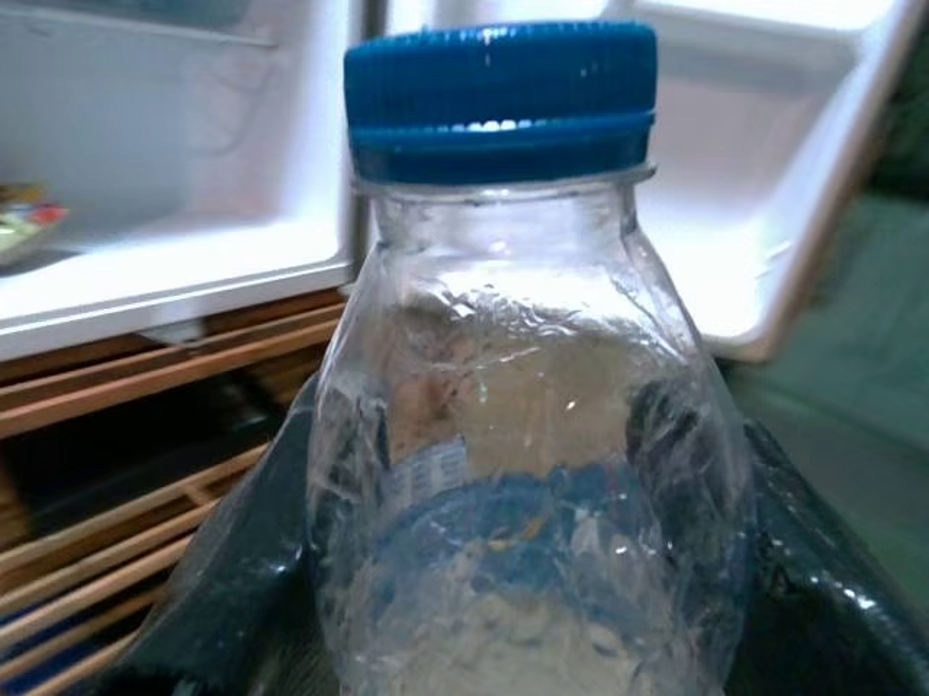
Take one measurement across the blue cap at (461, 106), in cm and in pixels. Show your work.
Physical size ≈ 3.3 cm
Opposite edges: (347, 114), (655, 94)
Apparent size = sqrt((655 - 347)^2 + (114 - 94)^2) = 309 px
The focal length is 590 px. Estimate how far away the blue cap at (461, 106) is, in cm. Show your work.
Distance from the camera = focal length * physical size / apparent size = 590 * 3.3 / 309 = 6.3 cm
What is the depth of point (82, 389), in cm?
41.2
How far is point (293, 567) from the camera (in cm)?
5.8
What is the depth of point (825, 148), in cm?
43.3
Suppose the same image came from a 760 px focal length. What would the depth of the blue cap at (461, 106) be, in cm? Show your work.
Distance from the camera = focal length * physical size / apparent size = 760 * 3.3 / 309 = 8.1 cm
